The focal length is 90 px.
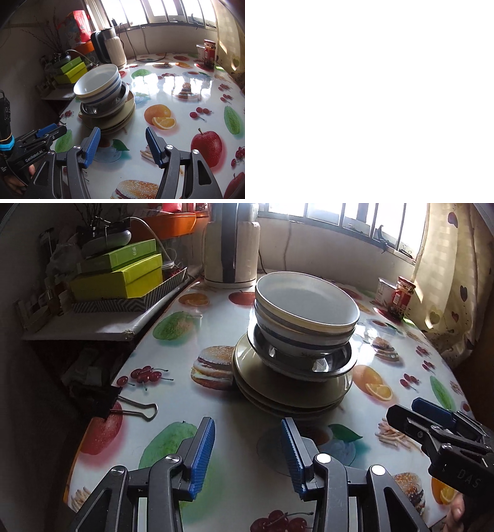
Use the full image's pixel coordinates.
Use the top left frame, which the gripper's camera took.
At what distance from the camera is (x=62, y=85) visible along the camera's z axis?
1.838 ft

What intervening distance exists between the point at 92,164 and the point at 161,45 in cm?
71.9

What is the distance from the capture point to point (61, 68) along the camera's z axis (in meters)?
0.44

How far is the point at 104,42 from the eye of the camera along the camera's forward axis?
38.5cm

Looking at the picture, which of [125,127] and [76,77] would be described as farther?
[76,77]

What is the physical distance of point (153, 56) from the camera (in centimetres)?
51.5

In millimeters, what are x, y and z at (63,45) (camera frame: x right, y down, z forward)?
(-558, -561, 635)

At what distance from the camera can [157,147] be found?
0.08m

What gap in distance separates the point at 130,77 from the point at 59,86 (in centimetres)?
56.5

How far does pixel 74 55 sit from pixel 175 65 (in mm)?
626

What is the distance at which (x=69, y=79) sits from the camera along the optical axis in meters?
0.47

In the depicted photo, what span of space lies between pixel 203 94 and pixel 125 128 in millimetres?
244

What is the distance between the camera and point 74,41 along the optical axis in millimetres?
518

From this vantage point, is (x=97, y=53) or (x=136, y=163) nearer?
(x=136, y=163)

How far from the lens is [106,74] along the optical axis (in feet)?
0.71

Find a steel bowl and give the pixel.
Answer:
[98,109]

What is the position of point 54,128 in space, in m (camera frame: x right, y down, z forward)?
(-0.160, 0.057, 0.174)

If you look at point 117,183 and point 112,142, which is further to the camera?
point 112,142
